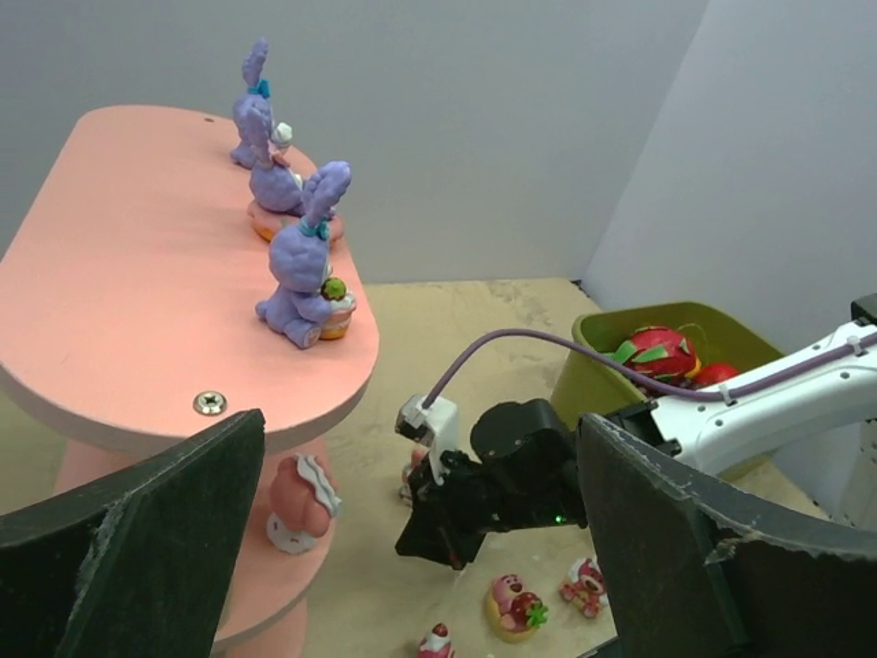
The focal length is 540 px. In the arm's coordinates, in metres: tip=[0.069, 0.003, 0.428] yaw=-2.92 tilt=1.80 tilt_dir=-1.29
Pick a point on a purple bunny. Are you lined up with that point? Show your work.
Purple bunny: at (296, 311)
Going straight down, the gripper lands at: (373, 564)
Gap right in the picture ≈ -0.053 m
Gap up in the picture ≈ 0.114 m
Picture right, in the arm's axes = (cos(yaw), sin(yaw)) = (cos(-2.92), sin(-2.92)) = (-0.976, -0.220)
Picture up, in the arm's axes = (-sin(yaw), cos(yaw)) = (0.220, -0.976)
Move = gap right * picture right + gap up * picture up = -0.053 * (-0.976, -0.220) + 0.114 * (0.220, -0.976) = (0.077, -0.100) m
New position = tip + move = (0.069, 0.003) + (0.077, -0.100) = (0.146, -0.097) m
Distance to move = sqrt(0.077^2 + (-0.100)^2) = 0.126 m
Lined up (within 0.02 m)? 0.126 >= 0.02, so no
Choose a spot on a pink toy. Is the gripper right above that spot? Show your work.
Pink toy: at (306, 503)
Going straight down, the gripper lands at: (373, 564)
Gap right in the picture ≈ -0.032 m
Gap up in the picture ≈ 0.102 m
Picture right, in the arm's axes = (cos(yaw), sin(yaw)) = (cos(-2.92), sin(-2.92)) = (-0.976, -0.220)
Picture up, in the arm's axes = (-sin(yaw), cos(yaw)) = (0.220, -0.976)
Move = gap right * picture right + gap up * picture up = -0.032 * (-0.976, -0.220) + 0.102 * (0.220, -0.976) = (0.054, -0.093) m
New position = tip + move = (0.069, 0.003) + (0.054, -0.093) = (0.123, -0.090) m
Distance to move = sqrt(0.054^2 + (-0.093)^2) = 0.108 m
Lined up (within 0.02 m)? 0.108 >= 0.02, so no
